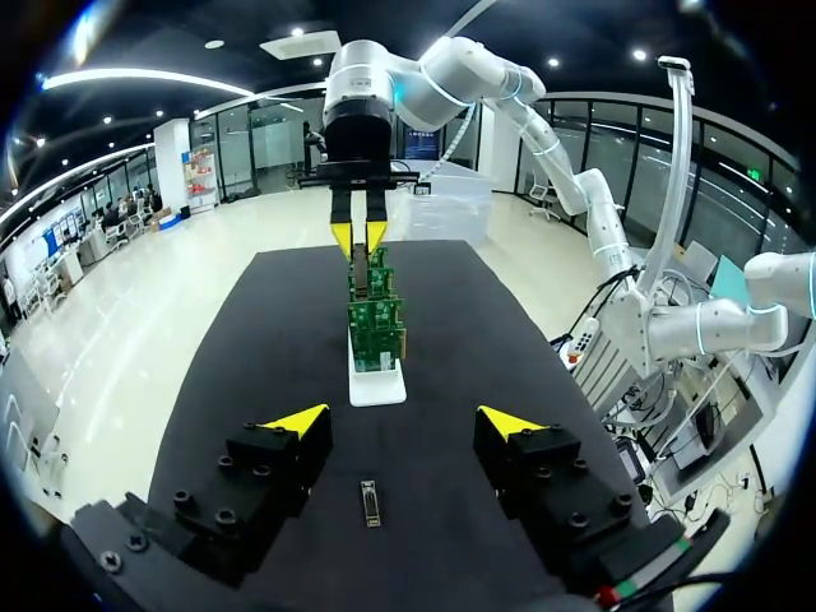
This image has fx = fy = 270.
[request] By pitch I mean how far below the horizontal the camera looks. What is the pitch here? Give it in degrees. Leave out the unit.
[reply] 35
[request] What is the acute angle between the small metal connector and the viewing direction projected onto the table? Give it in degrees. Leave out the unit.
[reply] 12
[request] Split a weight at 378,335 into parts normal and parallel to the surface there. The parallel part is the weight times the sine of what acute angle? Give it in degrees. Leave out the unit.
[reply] 89
